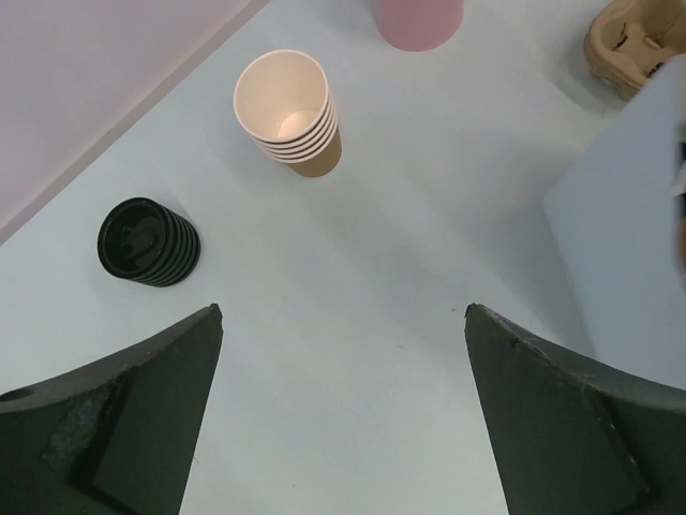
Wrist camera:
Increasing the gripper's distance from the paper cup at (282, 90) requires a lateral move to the right.
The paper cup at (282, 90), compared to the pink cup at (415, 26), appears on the left side in the image.
